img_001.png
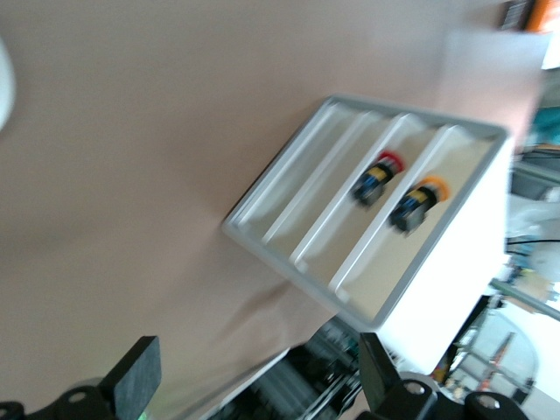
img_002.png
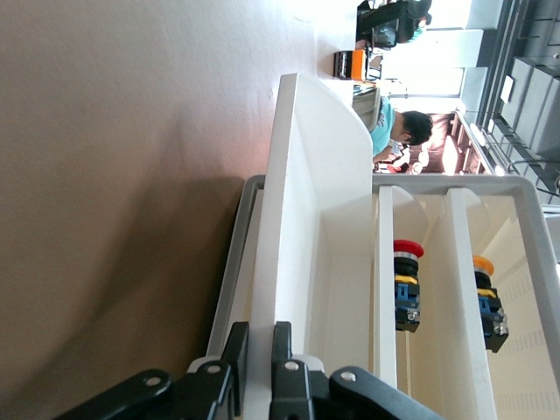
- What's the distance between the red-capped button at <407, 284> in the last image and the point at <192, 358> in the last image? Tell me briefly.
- ~7.9 inches
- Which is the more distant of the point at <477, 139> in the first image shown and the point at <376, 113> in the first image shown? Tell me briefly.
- The point at <376, 113> in the first image shown is further.
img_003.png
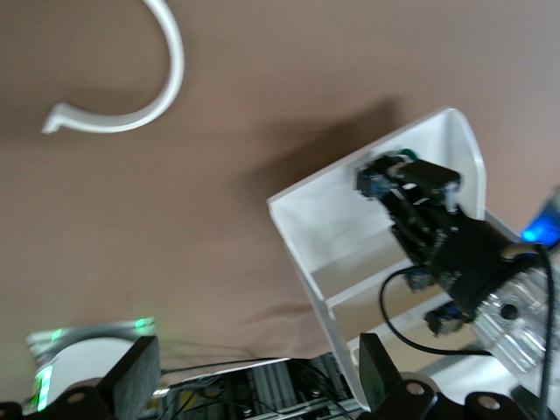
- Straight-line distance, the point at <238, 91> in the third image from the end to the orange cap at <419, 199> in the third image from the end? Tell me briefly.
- Looks like 10.7 inches.
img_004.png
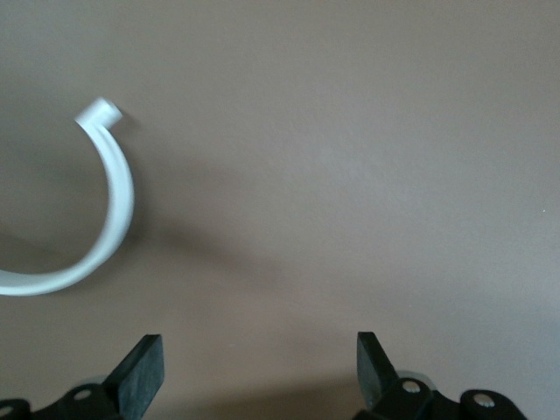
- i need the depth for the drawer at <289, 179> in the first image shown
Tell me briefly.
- That's 20.8 inches.
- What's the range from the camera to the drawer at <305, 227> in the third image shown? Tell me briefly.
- 18.5 inches from the camera.
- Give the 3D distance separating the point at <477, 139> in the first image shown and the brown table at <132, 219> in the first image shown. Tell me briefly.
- My estimate is 17.4 inches.
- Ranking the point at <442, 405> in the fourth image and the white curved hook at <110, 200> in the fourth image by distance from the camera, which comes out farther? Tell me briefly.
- The farther one is the white curved hook at <110, 200> in the fourth image.
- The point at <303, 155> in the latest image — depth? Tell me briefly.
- 11.4 inches, roughly.
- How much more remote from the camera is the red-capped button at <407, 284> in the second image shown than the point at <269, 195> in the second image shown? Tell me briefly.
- Something like 4.4 inches.
